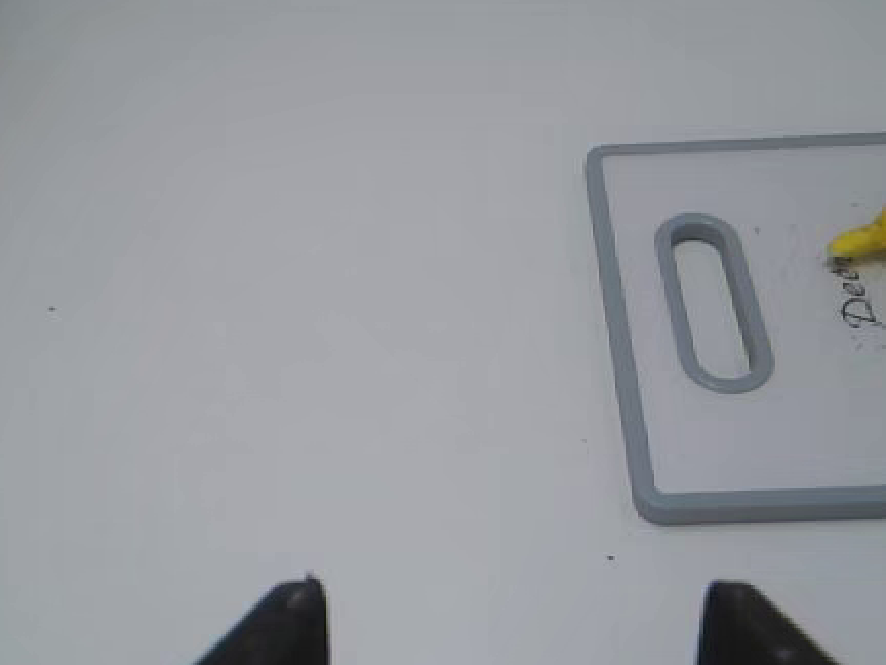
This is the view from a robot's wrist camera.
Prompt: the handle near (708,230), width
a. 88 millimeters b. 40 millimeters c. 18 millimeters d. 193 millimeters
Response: b. 40 millimeters

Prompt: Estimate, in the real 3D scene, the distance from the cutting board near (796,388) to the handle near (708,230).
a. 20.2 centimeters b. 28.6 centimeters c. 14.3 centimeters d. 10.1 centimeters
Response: d. 10.1 centimeters

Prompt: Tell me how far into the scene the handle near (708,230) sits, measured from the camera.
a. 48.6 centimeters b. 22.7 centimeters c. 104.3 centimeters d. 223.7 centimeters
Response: a. 48.6 centimeters

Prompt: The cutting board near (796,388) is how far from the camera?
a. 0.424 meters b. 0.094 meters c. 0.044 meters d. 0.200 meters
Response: a. 0.424 meters

